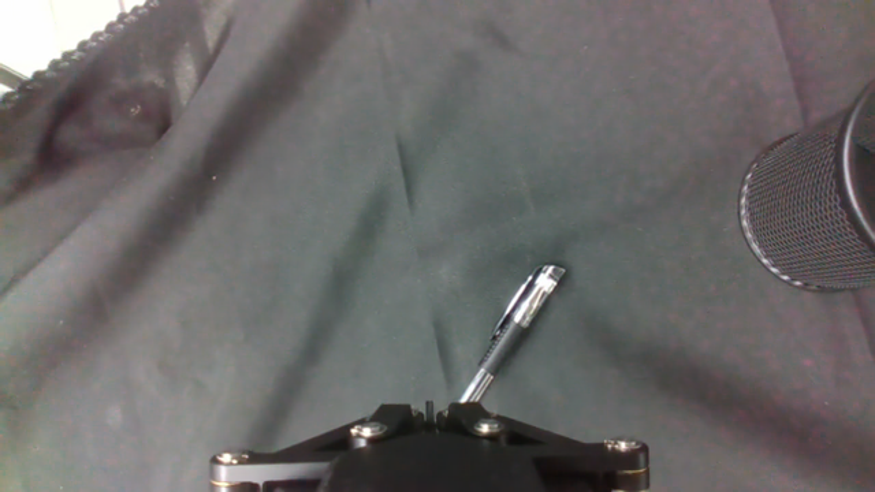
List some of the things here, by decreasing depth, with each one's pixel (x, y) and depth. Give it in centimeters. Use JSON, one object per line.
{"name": "silver and black pen", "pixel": [522, 308], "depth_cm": 31.6}
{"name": "black mesh pen holder", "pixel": [807, 209], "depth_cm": 26.2}

